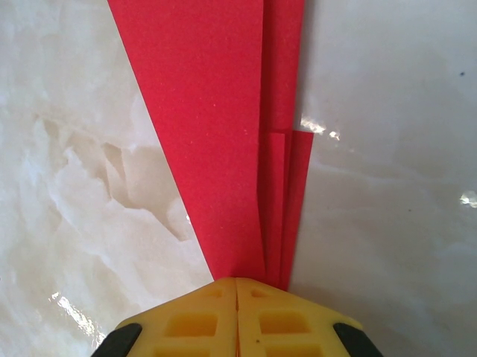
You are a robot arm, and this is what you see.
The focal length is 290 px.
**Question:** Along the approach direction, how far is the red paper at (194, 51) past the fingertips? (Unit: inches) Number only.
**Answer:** 0.8

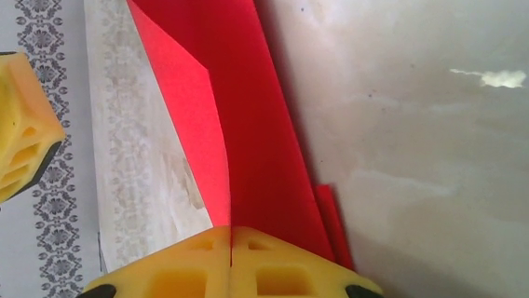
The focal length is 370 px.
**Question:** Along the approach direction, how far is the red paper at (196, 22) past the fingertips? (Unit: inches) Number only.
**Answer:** 1.6

